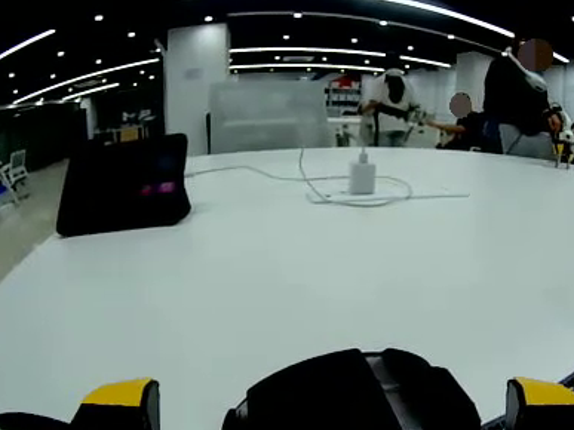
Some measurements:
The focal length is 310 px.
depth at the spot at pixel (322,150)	106 cm.
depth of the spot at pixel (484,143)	138 cm.
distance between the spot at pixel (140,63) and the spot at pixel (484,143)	557 cm.
